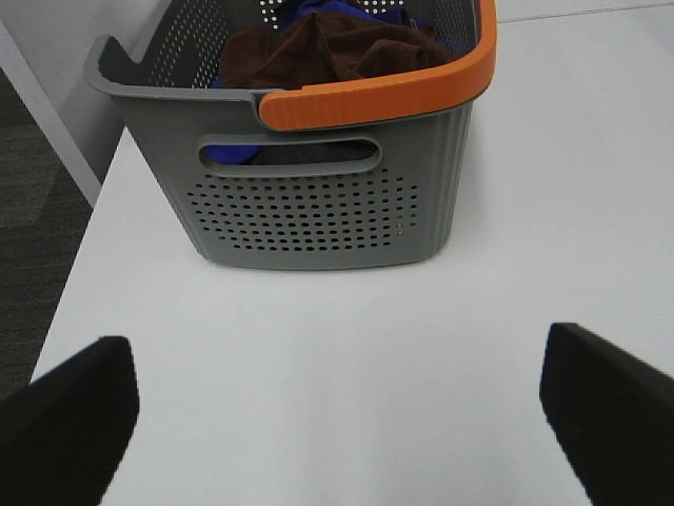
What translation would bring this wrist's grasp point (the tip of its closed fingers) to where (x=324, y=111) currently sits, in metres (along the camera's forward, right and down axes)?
(0.177, -0.006, -0.100)

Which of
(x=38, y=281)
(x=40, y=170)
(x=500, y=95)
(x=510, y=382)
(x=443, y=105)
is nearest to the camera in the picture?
(x=443, y=105)

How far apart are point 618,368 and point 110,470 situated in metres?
0.101

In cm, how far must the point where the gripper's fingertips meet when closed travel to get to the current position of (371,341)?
28.6

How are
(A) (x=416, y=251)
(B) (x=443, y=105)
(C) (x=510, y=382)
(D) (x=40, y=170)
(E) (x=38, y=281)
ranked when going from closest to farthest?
1. (B) (x=443, y=105)
2. (C) (x=510, y=382)
3. (A) (x=416, y=251)
4. (E) (x=38, y=281)
5. (D) (x=40, y=170)

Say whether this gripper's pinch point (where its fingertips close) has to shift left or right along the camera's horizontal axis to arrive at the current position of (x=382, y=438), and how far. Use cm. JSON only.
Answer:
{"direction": "right", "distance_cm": 3.2}

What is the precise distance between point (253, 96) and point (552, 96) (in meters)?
0.407

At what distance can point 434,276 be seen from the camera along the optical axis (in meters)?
0.434

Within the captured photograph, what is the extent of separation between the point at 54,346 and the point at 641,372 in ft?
1.442

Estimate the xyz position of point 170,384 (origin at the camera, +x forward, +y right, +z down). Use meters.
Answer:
(0.393, -0.124, 0.116)

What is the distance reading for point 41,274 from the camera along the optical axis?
4.627 feet

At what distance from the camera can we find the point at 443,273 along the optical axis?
43.5 cm

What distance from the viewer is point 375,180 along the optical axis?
1.165 feet

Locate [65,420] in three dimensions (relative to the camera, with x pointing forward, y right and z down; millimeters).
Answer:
(92, -47, 33)

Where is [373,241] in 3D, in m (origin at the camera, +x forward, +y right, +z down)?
(0.409, 0.030, 0.009)

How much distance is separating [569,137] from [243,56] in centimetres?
35.4

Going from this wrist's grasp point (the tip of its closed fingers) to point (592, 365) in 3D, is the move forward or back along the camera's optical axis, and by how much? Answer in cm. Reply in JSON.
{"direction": "back", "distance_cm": 2.0}

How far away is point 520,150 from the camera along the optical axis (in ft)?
1.726

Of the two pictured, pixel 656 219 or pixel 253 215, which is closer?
pixel 253 215

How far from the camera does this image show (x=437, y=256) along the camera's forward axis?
0.447 m

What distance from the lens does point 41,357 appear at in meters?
0.418

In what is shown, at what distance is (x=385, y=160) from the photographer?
13.43 inches

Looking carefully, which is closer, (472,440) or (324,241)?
(472,440)

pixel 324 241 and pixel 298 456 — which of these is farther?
pixel 324 241

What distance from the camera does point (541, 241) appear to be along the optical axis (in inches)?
17.63

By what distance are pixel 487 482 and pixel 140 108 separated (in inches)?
12.43

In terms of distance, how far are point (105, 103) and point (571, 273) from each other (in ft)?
1.790
